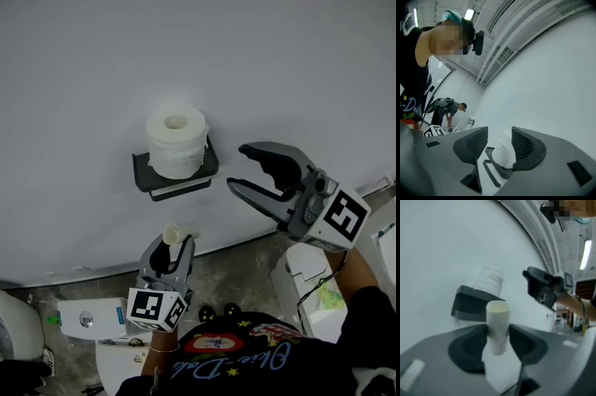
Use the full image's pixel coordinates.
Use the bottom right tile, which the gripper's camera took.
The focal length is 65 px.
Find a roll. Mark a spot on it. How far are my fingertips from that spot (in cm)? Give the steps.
Where the fingertips would meet: at (502, 322), depth ~ 11.0 cm
Roll: at (488, 279), depth ~ 20.5 cm
Forward = object depth - fingertip depth = 20.5 - 11.0 = 9.5 cm
Right of the fingertips ~ -3.5 cm
Down from the fingertips ~ -9.3 cm
Straight-line distance = sqrt(forward**2 + right**2 + down**2) = sqrt(9.5**2 + (-3.5)**2 + (-9.3)**2) = 13.7 cm
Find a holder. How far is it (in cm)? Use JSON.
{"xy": [472, 307], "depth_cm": 24.6}
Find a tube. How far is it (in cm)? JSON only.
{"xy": [498, 326], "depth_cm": 8.4}
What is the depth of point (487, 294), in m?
0.192
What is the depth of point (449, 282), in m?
0.201
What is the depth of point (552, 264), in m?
1.716
